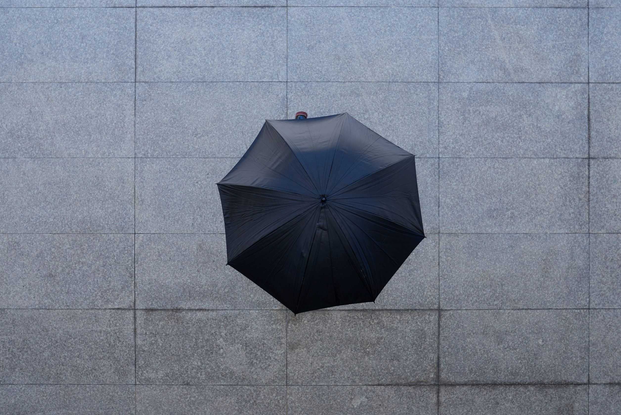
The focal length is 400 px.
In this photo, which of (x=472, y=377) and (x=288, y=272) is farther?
(x=472, y=377)

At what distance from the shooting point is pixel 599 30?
5103 mm

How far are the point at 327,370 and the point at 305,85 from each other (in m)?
3.49

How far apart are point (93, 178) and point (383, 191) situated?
142 inches

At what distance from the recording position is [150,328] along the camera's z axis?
4921 millimetres

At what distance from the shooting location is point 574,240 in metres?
5.02

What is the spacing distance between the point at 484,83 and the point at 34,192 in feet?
18.8

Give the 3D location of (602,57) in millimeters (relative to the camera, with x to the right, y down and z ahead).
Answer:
(3663, -1877, 5095)

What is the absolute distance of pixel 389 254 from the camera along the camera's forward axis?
3.54 meters

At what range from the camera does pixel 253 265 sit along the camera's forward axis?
355 centimetres

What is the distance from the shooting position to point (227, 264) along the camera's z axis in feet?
11.5

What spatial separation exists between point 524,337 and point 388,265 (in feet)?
8.63

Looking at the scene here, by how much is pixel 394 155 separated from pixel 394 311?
2.13 meters

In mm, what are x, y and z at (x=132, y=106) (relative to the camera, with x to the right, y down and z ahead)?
(-2204, -1255, 5009)

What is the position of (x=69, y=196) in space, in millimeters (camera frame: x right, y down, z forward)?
(-2962, -135, 4966)

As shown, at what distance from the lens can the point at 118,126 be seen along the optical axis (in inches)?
197

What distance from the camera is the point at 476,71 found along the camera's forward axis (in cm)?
507

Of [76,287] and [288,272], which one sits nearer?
[288,272]

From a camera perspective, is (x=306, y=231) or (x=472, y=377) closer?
(x=306, y=231)

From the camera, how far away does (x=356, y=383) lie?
4925 mm

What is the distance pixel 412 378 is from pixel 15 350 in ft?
15.9
